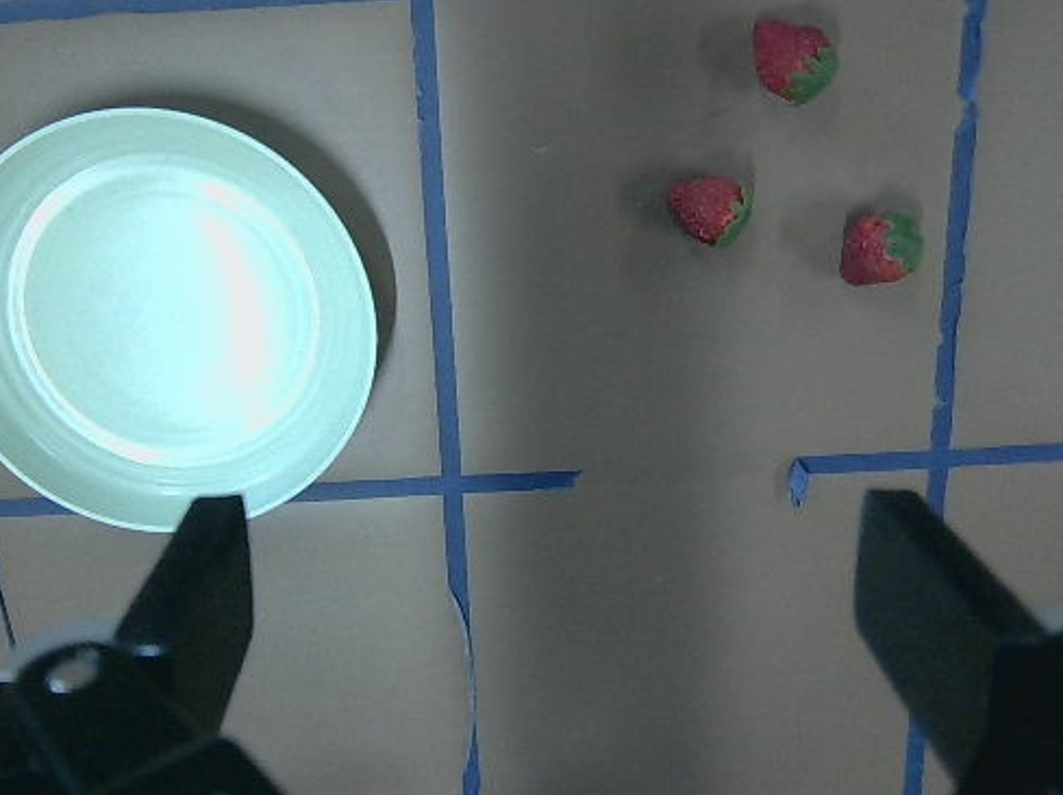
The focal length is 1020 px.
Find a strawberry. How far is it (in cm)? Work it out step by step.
Pixel: (796, 59)
Endpoints: (757, 61), (835, 61)
Size in the image = 835 - 757 = 78 px
Physical size ≈ 3.1 cm
Distance from the camera = focal length × physical size / size in the image = 1020 × 3.1 / 78 = 40.5 cm
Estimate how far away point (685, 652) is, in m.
0.53
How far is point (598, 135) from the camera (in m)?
0.45
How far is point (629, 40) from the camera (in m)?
0.44
